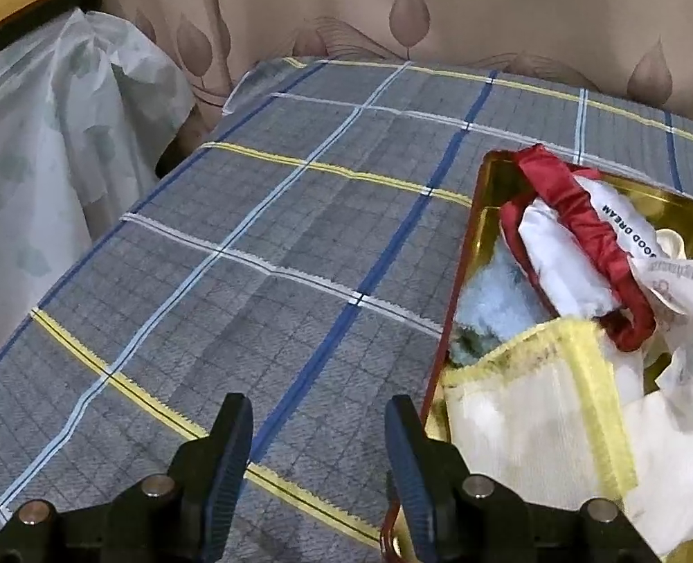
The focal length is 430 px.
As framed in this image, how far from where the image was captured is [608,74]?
14.13 inches

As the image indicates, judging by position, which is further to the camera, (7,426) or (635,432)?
(7,426)

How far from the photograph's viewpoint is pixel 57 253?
581 mm

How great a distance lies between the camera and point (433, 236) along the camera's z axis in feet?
0.89

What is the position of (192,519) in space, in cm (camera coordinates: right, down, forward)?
(-2.8, 4.4, 6.6)

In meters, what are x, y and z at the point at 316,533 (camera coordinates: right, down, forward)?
(-0.011, 0.107, 0.157)

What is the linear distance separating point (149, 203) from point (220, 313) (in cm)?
14.6

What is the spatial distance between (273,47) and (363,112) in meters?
0.21

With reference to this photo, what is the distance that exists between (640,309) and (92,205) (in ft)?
2.55

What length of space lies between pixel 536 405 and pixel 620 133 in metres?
0.34

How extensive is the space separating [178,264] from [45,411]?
0.439 feet

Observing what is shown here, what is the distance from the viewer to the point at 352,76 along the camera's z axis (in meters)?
0.45

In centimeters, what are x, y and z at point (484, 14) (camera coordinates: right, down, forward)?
(15.9, -29.6, 38.8)

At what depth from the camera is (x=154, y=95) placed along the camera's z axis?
688mm

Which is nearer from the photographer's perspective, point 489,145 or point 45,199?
point 489,145

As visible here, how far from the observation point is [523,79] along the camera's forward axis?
0.41m

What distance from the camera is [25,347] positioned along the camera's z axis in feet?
0.77

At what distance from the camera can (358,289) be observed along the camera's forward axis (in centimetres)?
24.5

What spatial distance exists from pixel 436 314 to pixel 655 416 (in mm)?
129

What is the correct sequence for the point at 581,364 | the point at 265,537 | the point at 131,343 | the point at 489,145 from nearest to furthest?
the point at 581,364 → the point at 265,537 → the point at 131,343 → the point at 489,145

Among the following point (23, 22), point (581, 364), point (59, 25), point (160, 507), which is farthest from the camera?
point (59, 25)

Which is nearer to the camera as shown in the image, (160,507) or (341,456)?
(160,507)

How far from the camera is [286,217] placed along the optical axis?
0.30m
